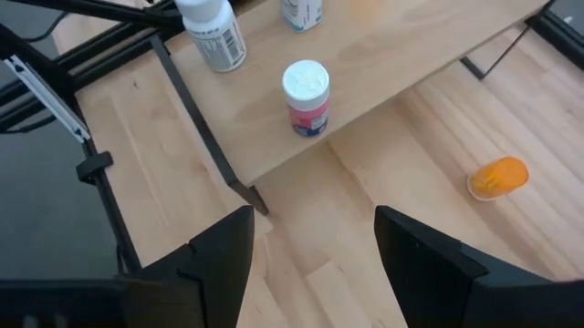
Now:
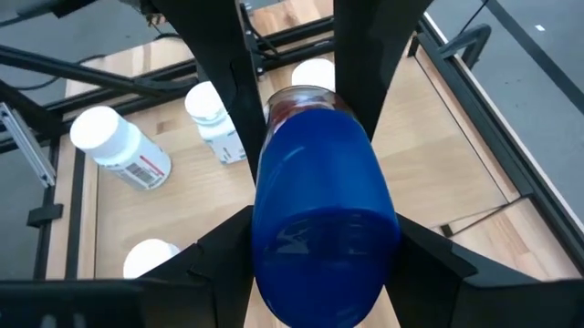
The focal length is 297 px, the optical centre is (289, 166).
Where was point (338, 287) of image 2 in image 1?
moved
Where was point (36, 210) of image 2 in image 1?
[83, 163]
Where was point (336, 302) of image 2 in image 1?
moved
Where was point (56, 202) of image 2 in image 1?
[100, 152]
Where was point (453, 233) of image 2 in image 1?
[485, 73]
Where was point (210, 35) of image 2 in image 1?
moved
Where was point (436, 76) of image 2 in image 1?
out of view
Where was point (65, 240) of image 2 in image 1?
[126, 181]
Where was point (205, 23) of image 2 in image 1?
moved
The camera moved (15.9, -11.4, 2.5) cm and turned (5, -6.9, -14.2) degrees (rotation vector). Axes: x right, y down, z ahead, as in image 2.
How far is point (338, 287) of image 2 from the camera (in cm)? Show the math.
Match in image 1: it moved, so can't triangulate
Depth by eye ≈ 8.2 cm
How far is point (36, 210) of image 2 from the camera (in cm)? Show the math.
Match in image 1: (83, 163)
Lens distortion: small
With the camera's turn undone = (83, 163) rotated by (-5, 6.9, 14.2) degrees = (136, 145)
Shift in x = 136 − 36 = 100 px
Pixels from centre = 136 − 289 = -153 px
Depth = (focal length × move right − pixels from centre × move ahead) / shift = (297 × 15.9 − (-153) × 2.5) / 100 = (4722.3 − (-382.5)) / 100 = 5104.8 / 100 = 51.0 cm
